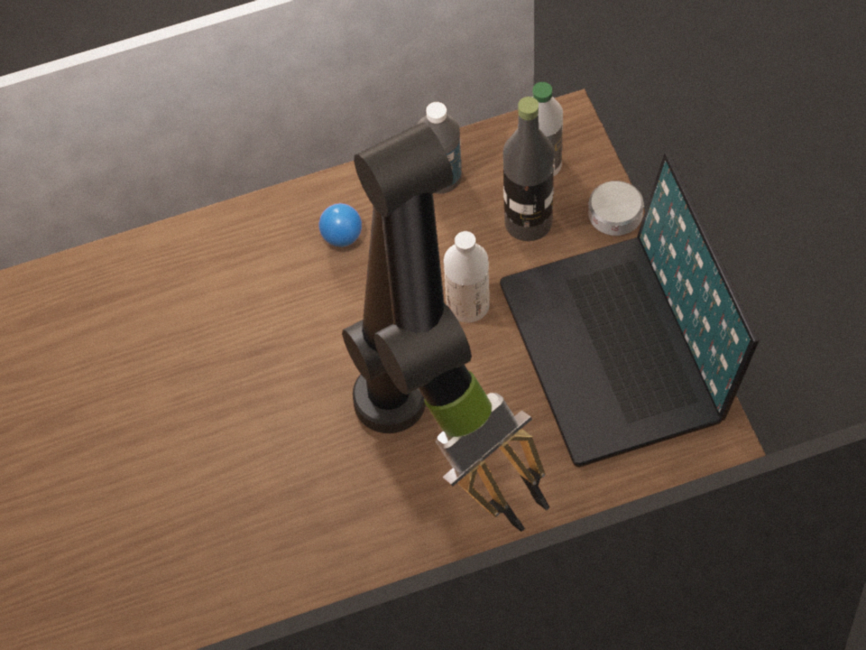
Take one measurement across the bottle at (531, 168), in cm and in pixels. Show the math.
Actual size ≈ 7.4 cm
Edge pixels: (503, 168), (553, 168)
Size in pixels = 553 - 503 = 50 px
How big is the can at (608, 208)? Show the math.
Actual size ≈ 8.4 cm
Edge pixels: (588, 208), (642, 208)
Size in pixels = 642 - 588 = 54 px
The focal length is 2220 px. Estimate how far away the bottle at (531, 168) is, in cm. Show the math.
Depth = focal length * actual size / size in pixels = 2220 * 7.4 / 50 = 328.6 cm
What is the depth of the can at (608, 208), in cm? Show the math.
Depth = focal length * actual size / size in pixels = 2220 * 8.4 / 54 = 345.3 cm
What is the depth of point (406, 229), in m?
2.617
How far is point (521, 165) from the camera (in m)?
3.292
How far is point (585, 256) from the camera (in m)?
3.423
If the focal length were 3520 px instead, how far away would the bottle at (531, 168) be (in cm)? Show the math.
Depth = focal length * actual size / size in pixels = 3520 * 7.4 / 50 = 521.0 cm
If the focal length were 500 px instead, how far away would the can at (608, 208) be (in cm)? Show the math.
Depth = focal length * actual size / size in pixels = 500 * 8.4 / 54 = 77.8 cm
